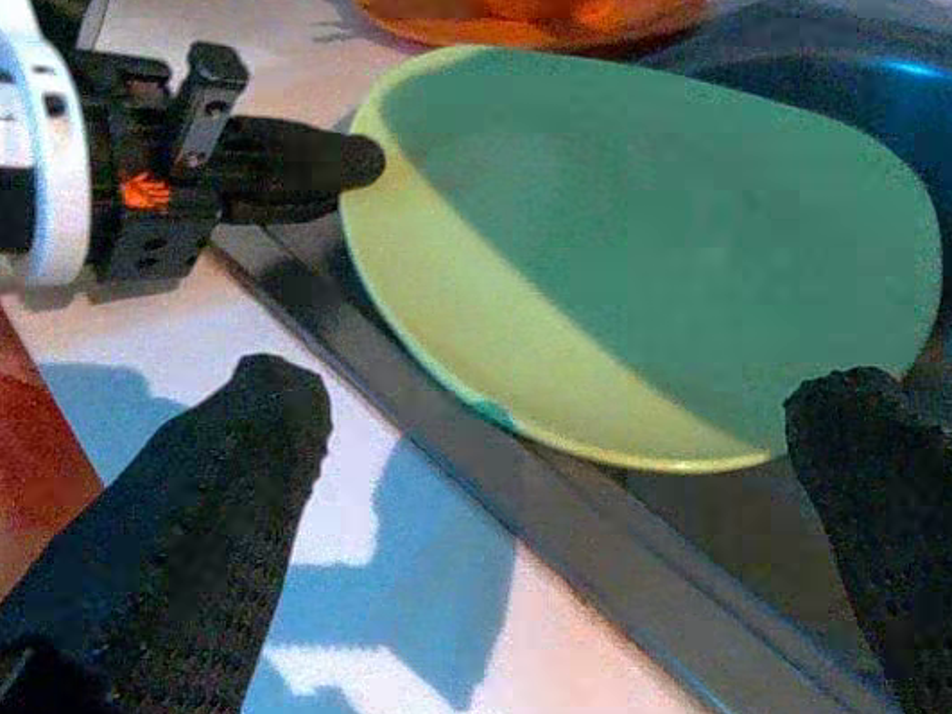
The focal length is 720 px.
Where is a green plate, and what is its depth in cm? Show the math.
Position in the image: (617, 253)
Edge pixels: (342, 209), (929, 326)
Apparent size = √((929 - 342)² + (326 - 209)²) = 599 px
Real size ≈ 20.1 cm
Depth = focal length · real size / apparent size = 720 · 20.1 / 599 = 24.2 cm
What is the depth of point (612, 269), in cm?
24.4
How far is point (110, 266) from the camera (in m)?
0.214
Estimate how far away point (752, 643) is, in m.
0.146
